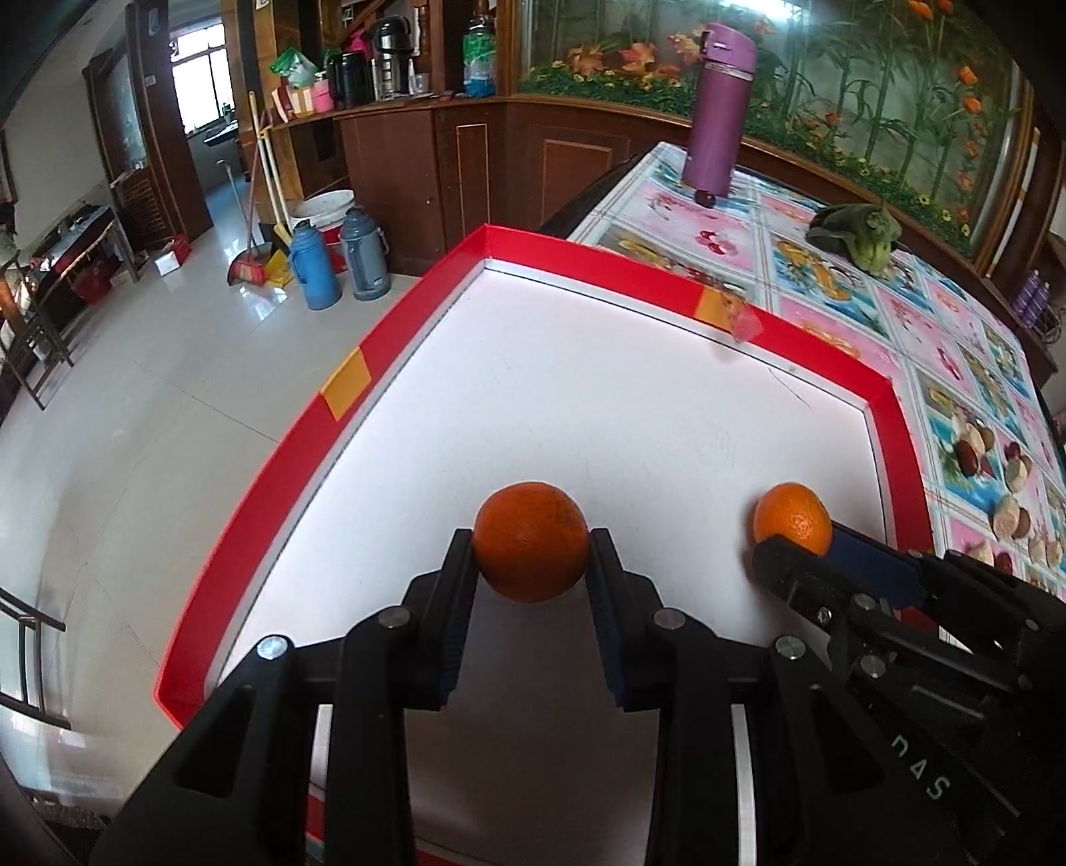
1. I want to know how far the orange at (531,549) is from the red-rimmed tray at (586,256). A rough figure will do.
163 mm.
2. Quick check: width of the orange at (531,549)? A rough figure will do.
31 mm.
